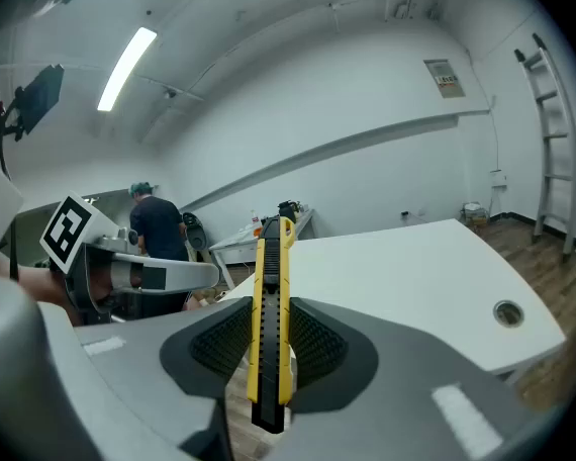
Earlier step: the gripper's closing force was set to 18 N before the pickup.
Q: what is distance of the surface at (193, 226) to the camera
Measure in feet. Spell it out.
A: Eight feet
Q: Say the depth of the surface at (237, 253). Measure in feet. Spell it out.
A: Nine feet
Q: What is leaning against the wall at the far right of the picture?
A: It is a ladder.
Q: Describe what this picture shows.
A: A gripper holds a yellow and black utility knife near a white table in a white-walled room, with a person standing in the background.
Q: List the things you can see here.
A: I can see a yellow and black utility knife, gripper fingers, a white table, a ladder, a person, a black-and-white square marker, a ceiling light and a cluttered table at the back.
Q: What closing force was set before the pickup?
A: 18 N
